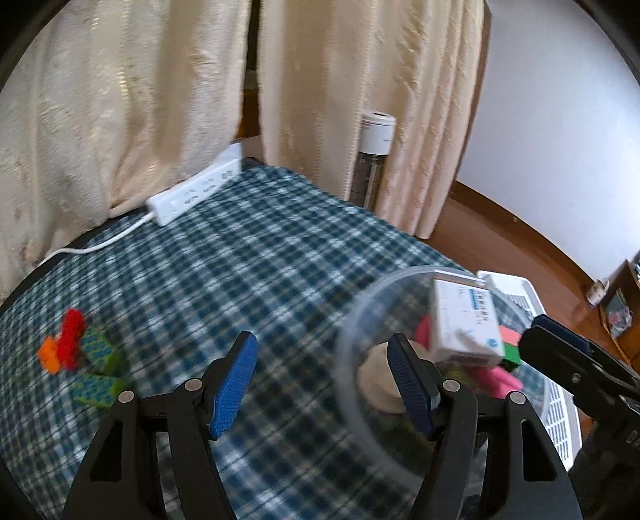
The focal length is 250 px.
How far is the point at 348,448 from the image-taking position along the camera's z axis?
0.15m

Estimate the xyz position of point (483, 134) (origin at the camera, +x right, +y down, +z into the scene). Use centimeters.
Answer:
(153.2, -128.6, 168.0)

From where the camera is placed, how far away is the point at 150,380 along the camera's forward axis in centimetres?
16.5

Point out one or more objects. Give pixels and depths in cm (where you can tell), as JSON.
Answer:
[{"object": "white medicine box", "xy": [459, 320], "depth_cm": 18.2}, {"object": "clear plastic bowl", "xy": [359, 320]}, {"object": "round beige lid", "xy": [375, 380], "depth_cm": 16.9}, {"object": "white power strip", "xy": [192, 192], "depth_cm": 34.4}]

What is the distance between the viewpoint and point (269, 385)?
0.18m

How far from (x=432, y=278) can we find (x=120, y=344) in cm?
33.0

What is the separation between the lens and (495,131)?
157.1 cm

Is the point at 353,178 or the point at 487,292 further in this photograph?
the point at 353,178

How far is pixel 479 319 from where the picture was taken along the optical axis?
0.18 meters

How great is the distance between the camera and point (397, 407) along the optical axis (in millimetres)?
162

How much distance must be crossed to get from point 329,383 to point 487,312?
0.511ft

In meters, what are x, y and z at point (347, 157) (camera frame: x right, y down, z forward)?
(0.057, -0.248, 0.499)

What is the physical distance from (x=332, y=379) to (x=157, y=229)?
1.074 ft

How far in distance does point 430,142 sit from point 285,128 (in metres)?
0.79

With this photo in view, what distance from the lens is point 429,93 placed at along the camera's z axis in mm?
729

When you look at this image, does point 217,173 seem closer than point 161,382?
No

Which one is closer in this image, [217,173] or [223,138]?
[223,138]

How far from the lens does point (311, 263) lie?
0.28m
